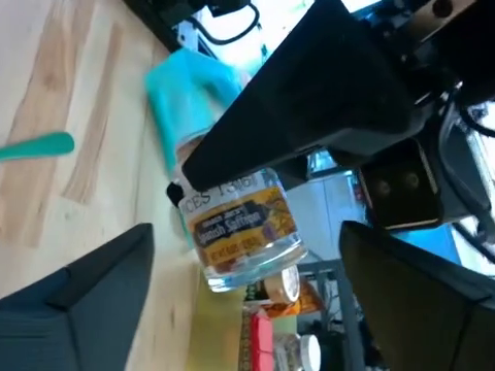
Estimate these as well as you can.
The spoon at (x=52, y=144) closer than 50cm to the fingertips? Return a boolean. True
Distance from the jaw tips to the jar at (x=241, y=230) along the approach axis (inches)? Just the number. 0.5
